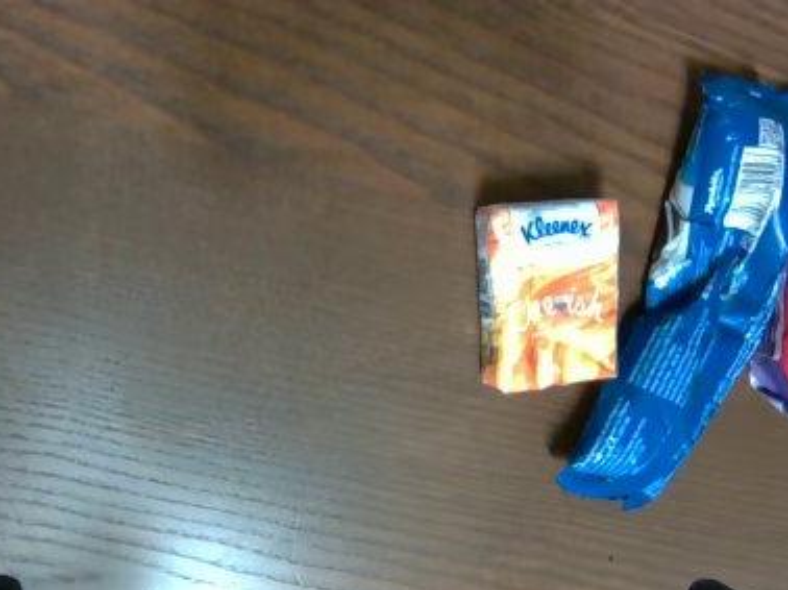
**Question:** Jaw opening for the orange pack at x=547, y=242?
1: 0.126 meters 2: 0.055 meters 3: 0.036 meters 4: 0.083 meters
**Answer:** 2

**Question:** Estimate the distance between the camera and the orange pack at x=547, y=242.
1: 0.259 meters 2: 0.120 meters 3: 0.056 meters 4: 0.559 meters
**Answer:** 1

